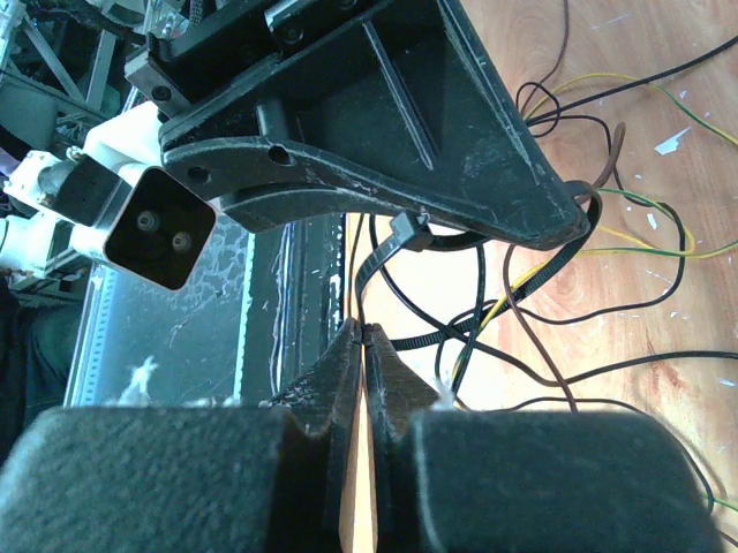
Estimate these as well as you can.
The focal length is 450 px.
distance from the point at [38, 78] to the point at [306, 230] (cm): 353.7
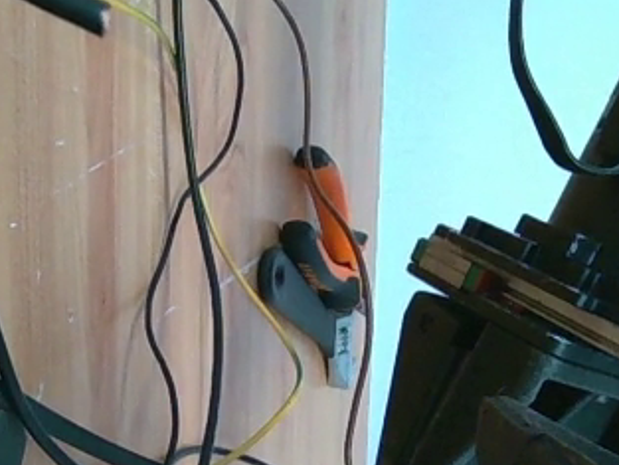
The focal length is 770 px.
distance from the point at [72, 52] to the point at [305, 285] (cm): 20.8
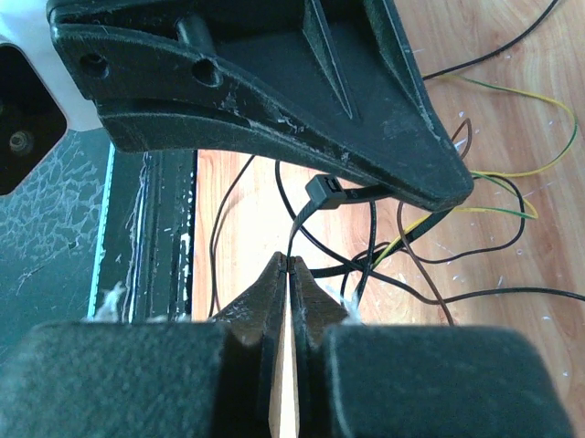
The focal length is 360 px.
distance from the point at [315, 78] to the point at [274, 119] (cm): 1.9
